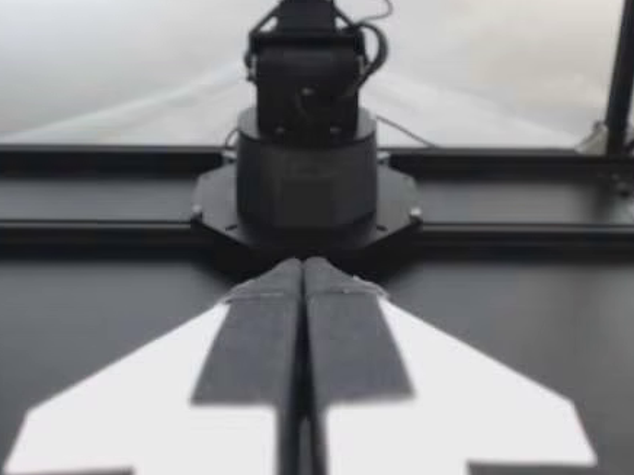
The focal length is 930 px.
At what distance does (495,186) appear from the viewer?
2.829ft

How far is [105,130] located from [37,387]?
0.411 meters

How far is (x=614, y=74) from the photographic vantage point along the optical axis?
0.867 meters

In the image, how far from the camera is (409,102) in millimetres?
930

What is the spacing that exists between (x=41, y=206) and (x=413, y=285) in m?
0.339

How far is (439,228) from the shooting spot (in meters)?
0.742

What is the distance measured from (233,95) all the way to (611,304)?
0.429 meters

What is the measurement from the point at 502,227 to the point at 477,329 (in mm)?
123

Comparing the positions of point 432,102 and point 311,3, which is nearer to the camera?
point 311,3

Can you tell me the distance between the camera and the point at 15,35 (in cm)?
89.3

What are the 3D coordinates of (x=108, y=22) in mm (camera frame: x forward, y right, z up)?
(887, -199, 206)

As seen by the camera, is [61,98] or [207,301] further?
[61,98]

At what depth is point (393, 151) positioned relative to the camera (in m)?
0.901

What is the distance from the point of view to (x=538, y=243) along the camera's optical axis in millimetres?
743

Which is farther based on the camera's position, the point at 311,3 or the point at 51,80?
the point at 51,80

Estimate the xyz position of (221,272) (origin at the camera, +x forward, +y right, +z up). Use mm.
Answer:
(708, -73, -27)

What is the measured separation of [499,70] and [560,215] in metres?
0.178

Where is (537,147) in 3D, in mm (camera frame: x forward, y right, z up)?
(911, 216, 88)

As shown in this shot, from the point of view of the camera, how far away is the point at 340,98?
65.0 cm

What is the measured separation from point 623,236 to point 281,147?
285 mm

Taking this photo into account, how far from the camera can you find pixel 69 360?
613mm
